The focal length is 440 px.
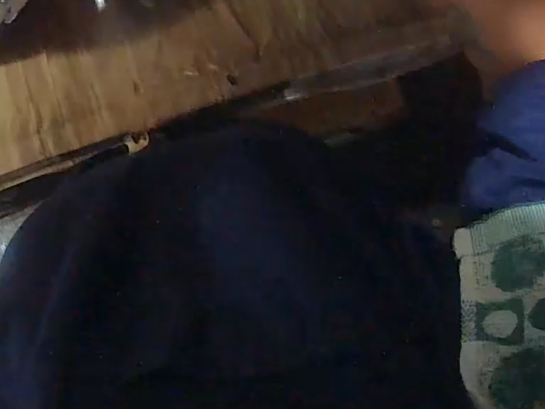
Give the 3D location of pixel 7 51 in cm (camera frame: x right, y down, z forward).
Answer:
(-26.0, -15.3, 35.6)

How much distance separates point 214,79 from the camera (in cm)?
39.1

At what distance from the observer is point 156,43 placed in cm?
38.4

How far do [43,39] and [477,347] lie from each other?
0.433 metres

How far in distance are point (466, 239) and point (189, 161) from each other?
1.018 ft

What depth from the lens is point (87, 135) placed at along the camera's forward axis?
1.207ft

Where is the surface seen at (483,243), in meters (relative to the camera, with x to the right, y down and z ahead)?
(0.109, 0.021, 0.201)

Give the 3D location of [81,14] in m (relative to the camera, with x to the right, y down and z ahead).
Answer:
(-0.183, -0.189, 0.370)

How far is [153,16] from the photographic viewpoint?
1.265ft

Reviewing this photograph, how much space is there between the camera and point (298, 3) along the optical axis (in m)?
0.414

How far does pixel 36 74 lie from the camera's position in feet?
1.192

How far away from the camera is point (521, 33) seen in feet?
0.757

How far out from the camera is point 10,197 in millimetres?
1097

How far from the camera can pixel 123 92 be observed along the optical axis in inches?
14.78
